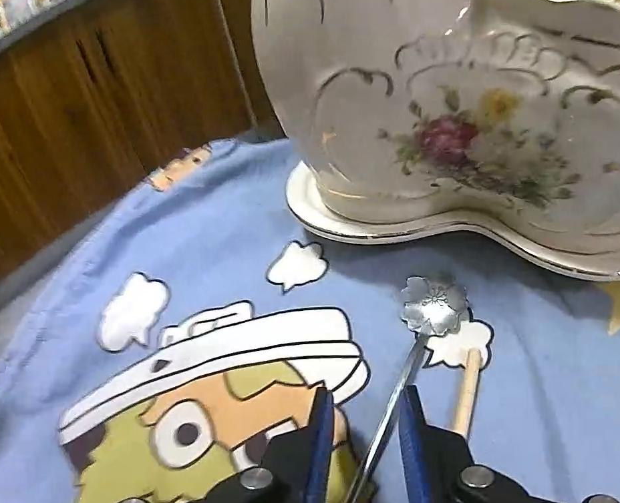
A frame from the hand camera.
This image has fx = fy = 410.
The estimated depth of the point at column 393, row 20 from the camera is 0.11 m.
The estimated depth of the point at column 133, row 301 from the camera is 0.20 m.
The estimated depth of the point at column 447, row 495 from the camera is 0.07 m.
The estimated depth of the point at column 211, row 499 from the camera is 0.07 m.
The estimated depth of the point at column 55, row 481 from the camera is 0.13 m.
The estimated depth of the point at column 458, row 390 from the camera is 0.13 m.
